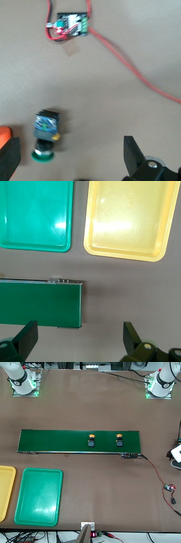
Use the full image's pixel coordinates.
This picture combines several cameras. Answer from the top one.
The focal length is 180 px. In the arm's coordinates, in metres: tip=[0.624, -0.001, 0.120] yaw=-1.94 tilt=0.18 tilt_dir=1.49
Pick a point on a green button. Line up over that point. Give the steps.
Green button: at (45, 137)
Spot straight below the gripper: (90, 101)
Offset right in the picture: about -0.070 m
Offset up in the picture: about -0.053 m
Picture right, in the arm's axes = (cos(yaw), sin(yaw)) = (cos(-1.94), sin(-1.94)) = (-0.361, -0.933)
Picture up, in the arm's axes = (-sin(yaw), cos(yaw)) = (0.933, -0.361)
Move = offset right * picture right + offset up * picture up = -0.070 * (-0.361, -0.933) + (-0.053) * (0.933, -0.361) = (-0.024, 0.084) m
New position = tip + move = (0.624, -0.001) + (-0.024, 0.084) = (0.600, 0.083) m
Length of the move = sqrt((-0.024)^2 + 0.084^2) = 0.087 m
Lined up before moving (within 0.02 m)? 0.087 >= 0.02, so no
